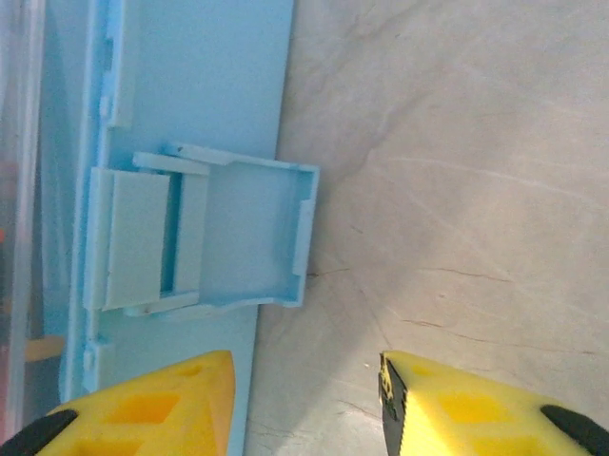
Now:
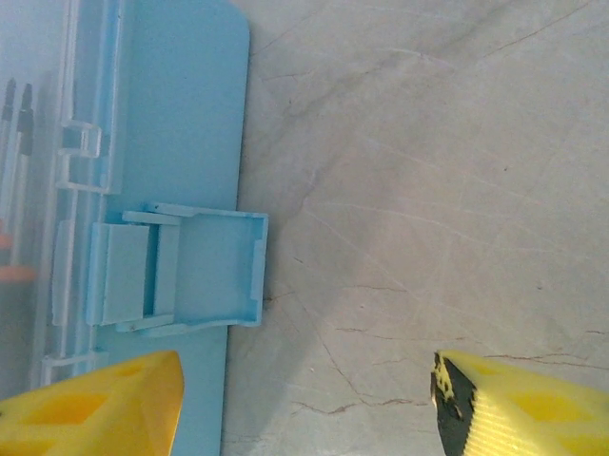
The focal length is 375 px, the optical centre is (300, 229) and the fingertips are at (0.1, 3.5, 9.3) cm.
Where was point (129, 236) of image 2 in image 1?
[142, 188]
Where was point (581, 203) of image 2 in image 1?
out of view
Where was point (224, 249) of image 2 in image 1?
[264, 211]
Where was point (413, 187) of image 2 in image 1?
[536, 141]
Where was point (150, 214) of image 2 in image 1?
[171, 158]
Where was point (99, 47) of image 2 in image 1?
out of view
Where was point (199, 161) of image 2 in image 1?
[235, 93]
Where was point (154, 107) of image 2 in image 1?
[177, 12]
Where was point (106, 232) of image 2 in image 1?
[109, 182]
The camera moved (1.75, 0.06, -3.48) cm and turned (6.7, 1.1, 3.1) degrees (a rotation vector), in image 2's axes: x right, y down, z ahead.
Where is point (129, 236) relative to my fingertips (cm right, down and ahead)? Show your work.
In image 1: (142, 188)
Lens distortion: small
With the camera's turn undone = (142, 188) rotated by (-6.7, -1.1, -3.1) degrees = (133, 241)
Disparity in y = 241 - 236 = 5 px, too small to triangulate
Depth by eye ≈ 12.0 cm
Right of the camera = (x - centre x) × depth / focal length = (129 - 300) × 12.0 / 375 = -5.5 cm
Down from the camera = (y - centre y) × depth / focal length = (236 - 229) × 12.0 / 375 = 0.2 cm
From the fingertips = (right, down, depth) - fingertips = (-5.5, 0.2, 12.0) - (0.1, 3.5, 9.3) = (-5.6, -3.3, 2.7) cm
Between the fingers? no
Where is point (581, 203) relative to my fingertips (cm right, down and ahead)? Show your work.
In image 1: out of view, so can't triangulate
Depth by eye ≈ 10.5 cm
Right of the camera = (x - centre x) × depth / focal length = (581 - 300) × 10.5 / 375 = 7.9 cm
Down from the camera = (y - centre y) × depth / focal length = (203 - 229) × 10.5 / 375 = -0.7 cm
From the fingertips = (right, down, depth) - fingertips = (7.9, -0.7, 10.5) - (0.1, 3.5, 9.3) = (7.8, -4.2, 1.2) cm
Between the fingers? no
